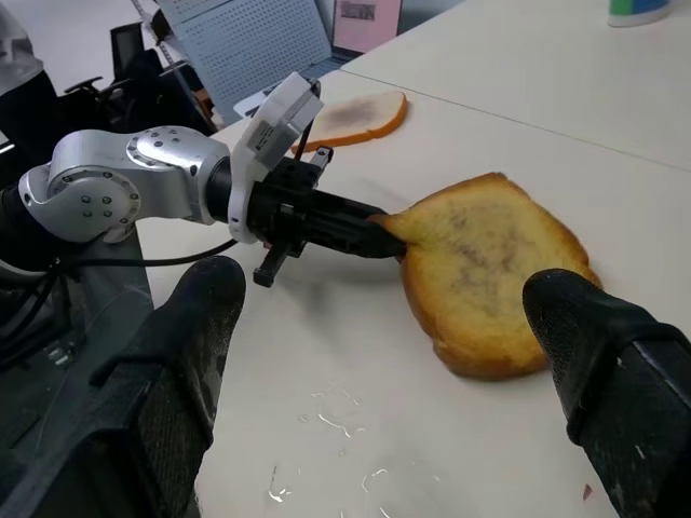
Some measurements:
**Question:** How far away does the surface at (18,208) sit from the point where this was shot?
1: 142 mm
2: 554 mm
3: 281 mm
**Answer:** 3: 281 mm

**Question:** How far does the surface at (669,348) lie from the point of view of this shot?
1: 150 mm
2: 228 mm
3: 98 mm
4: 64 mm
**Answer:** 4: 64 mm

**Question:** depth of the surface at (510,331)
1: 402 mm
2: 224 mm
**Answer:** 2: 224 mm

